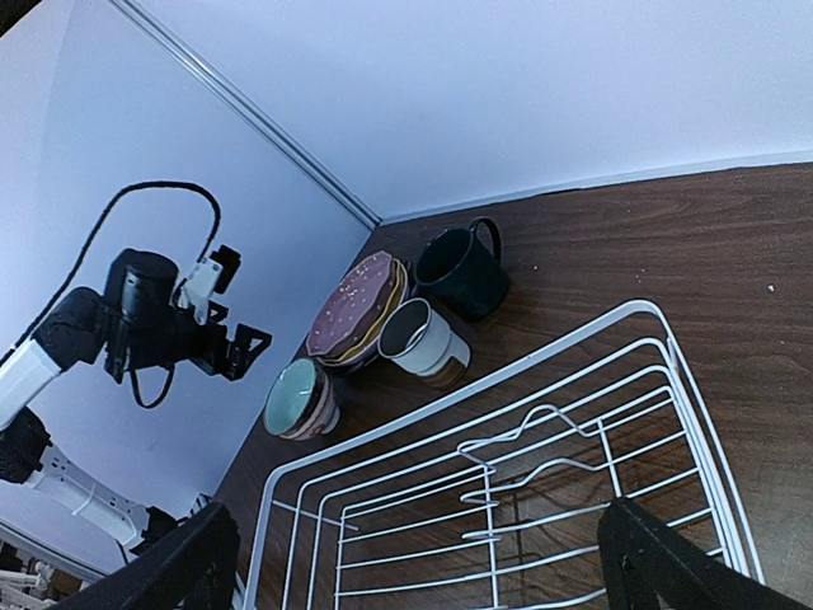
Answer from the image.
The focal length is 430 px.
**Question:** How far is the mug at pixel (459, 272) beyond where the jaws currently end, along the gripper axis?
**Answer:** 38.5 centimetres

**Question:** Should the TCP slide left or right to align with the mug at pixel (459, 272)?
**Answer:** right

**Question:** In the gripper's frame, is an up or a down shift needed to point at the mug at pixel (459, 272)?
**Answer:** down

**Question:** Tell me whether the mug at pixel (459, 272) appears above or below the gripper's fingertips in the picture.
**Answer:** above

